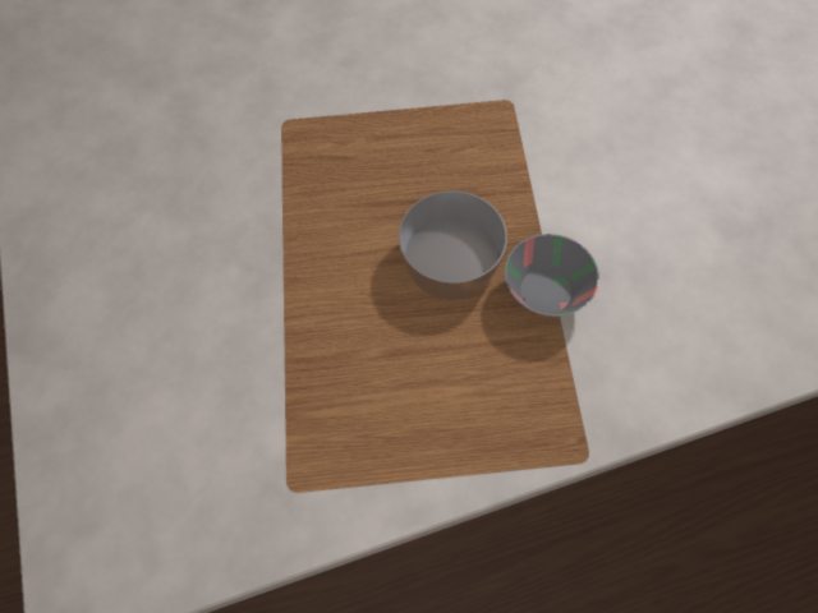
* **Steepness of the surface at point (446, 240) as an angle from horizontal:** 0 degrees
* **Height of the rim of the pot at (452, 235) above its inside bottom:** 0.035 meters
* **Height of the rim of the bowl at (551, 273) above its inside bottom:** 0.033 meters
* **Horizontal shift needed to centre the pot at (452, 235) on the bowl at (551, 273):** 0.097 meters
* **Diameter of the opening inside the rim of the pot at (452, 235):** 0.098 meters
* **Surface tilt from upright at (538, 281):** 90 degrees
